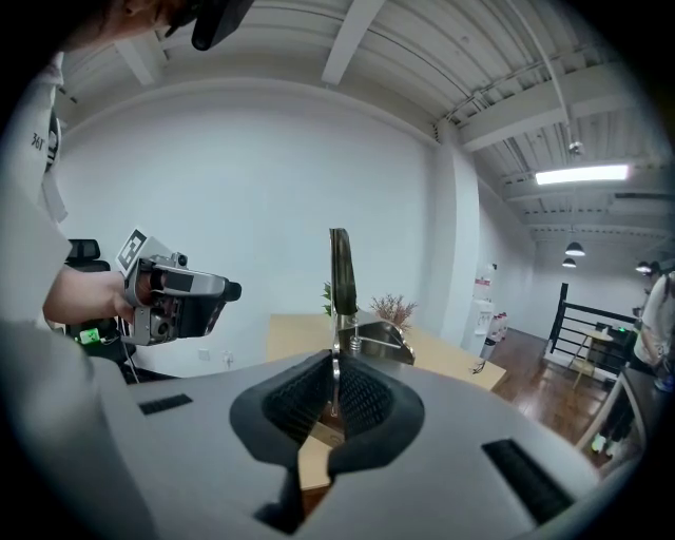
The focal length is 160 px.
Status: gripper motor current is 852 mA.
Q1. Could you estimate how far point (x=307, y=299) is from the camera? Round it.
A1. Roughly 1.1 m.

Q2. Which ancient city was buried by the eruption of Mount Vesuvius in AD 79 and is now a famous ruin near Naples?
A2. Pompeii

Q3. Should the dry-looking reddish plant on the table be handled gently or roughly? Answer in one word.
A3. Gently

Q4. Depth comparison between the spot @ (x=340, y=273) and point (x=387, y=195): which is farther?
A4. Point (x=387, y=195).

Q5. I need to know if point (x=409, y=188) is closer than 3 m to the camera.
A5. Yes.

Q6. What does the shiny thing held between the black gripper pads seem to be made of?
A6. It seems to be made of metal.

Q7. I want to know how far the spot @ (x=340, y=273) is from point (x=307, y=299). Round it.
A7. Roughly 1.1 m.

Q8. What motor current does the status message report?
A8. 852 mA

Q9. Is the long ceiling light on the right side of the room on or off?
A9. The long ceiling light is on.

